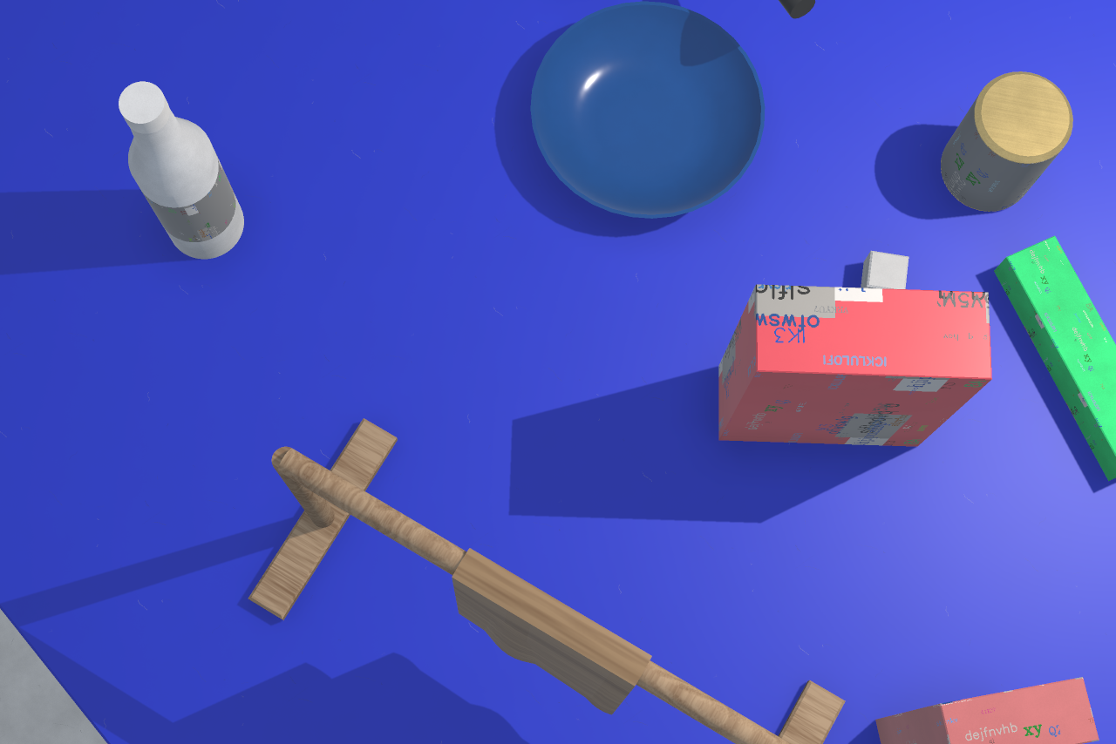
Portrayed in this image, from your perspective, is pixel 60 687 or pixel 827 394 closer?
pixel 827 394

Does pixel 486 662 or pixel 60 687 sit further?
pixel 60 687

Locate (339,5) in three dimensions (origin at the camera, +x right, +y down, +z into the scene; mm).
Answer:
(-180, -302, 1355)

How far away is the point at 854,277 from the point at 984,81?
8.09 inches

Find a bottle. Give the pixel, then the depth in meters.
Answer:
[180, 175], 1.149 meters

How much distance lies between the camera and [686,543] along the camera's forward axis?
49.11 inches

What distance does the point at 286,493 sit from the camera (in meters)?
1.250

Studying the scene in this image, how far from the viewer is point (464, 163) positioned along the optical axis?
4.337ft

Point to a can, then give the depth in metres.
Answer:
[1006, 141], 1.219 metres

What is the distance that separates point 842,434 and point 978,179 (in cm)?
22.7

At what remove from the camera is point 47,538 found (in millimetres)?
1237

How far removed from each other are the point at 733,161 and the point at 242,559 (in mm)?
490

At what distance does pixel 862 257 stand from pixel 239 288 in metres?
0.493

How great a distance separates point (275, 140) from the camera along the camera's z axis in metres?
1.323

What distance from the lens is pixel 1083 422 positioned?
1.267m

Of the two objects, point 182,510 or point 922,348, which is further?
point 182,510

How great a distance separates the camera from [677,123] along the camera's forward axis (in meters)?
1.331

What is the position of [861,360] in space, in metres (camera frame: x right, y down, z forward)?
(0.198, -0.008, 1.071)

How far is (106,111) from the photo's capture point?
1.326m
